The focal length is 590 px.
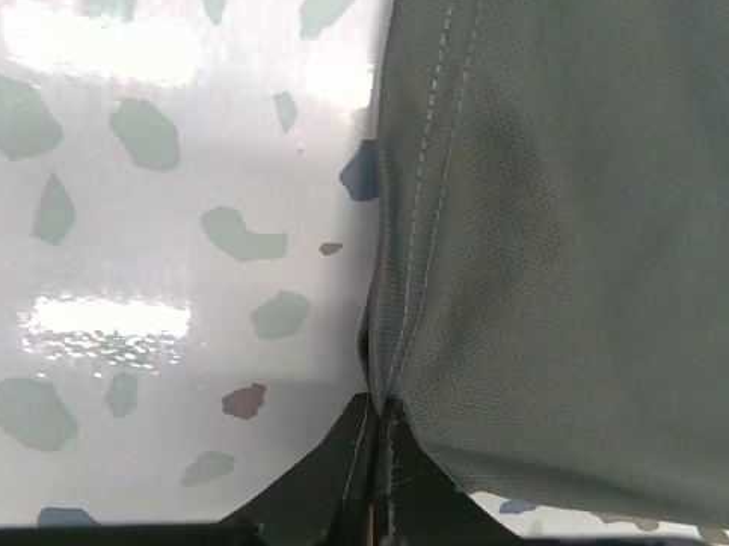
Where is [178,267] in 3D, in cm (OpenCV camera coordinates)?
(-4.2, -0.1, 13.6)

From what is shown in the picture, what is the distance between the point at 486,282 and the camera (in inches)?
5.67

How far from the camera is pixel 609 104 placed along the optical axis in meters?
0.142

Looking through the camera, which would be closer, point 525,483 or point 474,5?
point 474,5

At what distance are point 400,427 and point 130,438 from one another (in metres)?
0.069

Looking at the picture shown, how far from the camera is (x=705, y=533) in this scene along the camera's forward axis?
17.8cm

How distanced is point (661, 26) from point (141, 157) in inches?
4.91

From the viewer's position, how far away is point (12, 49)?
12.3 centimetres

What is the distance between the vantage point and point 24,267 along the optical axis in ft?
0.432

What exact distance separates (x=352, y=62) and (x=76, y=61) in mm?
56

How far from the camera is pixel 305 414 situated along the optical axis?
0.486 feet

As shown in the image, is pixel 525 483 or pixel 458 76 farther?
pixel 525 483

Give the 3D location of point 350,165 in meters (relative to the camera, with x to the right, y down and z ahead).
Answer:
(-0.003, -0.024, 0.137)

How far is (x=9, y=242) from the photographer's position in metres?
0.130

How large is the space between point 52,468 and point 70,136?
0.252 feet

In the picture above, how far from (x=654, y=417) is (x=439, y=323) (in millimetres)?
71

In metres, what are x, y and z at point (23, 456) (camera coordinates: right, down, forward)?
(-0.079, 0.043, 0.140)

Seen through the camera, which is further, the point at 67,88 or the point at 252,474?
the point at 252,474

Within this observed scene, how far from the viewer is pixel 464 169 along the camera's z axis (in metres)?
0.140

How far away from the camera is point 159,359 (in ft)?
0.459

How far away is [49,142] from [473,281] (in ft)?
0.319
